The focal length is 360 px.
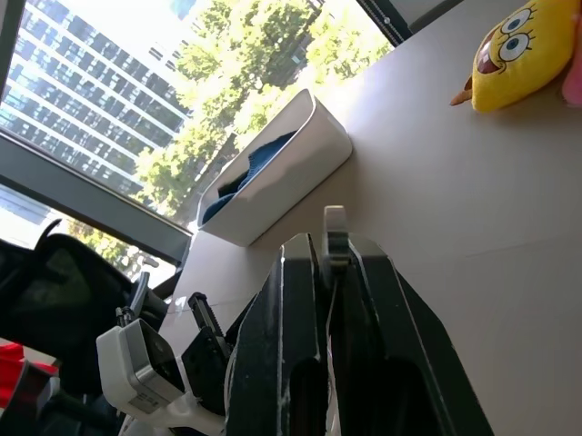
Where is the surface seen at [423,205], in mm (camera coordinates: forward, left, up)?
(359, -136, 14)

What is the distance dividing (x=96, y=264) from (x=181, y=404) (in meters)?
1.081

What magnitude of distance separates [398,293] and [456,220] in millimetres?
286

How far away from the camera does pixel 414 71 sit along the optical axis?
0.494m

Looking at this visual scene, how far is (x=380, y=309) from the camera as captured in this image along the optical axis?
0.064 m

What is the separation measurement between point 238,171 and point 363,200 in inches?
9.85

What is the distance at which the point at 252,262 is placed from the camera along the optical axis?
0.572 m

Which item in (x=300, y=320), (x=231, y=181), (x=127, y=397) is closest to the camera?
(x=300, y=320)

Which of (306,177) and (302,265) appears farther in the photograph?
(306,177)

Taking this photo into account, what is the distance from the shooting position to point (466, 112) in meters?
0.378

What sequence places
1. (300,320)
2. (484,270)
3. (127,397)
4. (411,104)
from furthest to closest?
(411,104) → (484,270) → (127,397) → (300,320)

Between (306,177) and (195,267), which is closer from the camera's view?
(306,177)

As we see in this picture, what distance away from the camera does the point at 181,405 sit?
0.684 feet

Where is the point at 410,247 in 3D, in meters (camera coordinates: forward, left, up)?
(0.344, -0.118, -0.027)

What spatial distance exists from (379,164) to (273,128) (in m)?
0.201

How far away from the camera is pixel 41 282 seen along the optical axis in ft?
3.791

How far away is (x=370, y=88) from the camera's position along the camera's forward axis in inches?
22.17

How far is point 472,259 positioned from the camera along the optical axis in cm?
29.0

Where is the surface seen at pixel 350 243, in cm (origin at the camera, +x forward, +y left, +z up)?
(8.5, -1.5, -0.6)

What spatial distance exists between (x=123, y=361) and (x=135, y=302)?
95.3 centimetres

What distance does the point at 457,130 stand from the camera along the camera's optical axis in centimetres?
37.4

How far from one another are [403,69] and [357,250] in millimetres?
517

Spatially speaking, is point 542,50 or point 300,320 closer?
point 300,320
